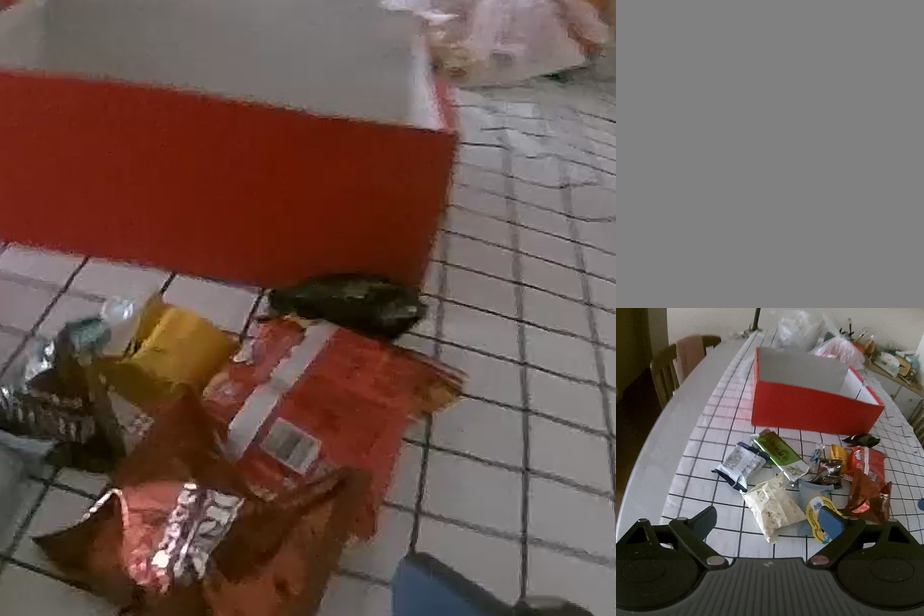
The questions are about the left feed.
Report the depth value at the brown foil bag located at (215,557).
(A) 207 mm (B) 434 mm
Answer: (A) 207 mm
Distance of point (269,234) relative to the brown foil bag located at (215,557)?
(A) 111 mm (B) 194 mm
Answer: (B) 194 mm
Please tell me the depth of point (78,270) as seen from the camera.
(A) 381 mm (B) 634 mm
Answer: (A) 381 mm
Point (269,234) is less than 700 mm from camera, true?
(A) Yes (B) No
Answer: (A) Yes
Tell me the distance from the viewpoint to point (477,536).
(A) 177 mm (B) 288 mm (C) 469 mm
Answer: (B) 288 mm
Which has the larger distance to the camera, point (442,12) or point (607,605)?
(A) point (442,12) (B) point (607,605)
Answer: (A) point (442,12)
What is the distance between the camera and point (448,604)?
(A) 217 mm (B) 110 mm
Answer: (B) 110 mm
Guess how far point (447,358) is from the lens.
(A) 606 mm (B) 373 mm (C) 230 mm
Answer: (B) 373 mm
